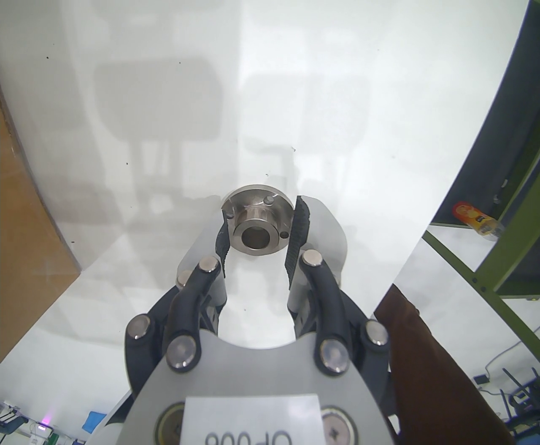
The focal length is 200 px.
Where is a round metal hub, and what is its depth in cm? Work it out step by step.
Pixel: (256, 231)
Edges: (251, 185), (268, 253)
Size in the image = √((268 - 251)² + (253 - 185)²) = 70 px
Real size ≈ 4.6 cm
Distance = focal length × real size / size in the image = 200 × 4.6 / 70 = 13.1 cm
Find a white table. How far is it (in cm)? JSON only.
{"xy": [295, 105], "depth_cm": 11.0}
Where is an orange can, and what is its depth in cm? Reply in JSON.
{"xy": [474, 217], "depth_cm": 58.7}
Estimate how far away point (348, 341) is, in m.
0.061
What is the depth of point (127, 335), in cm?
6.7
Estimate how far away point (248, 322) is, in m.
0.216
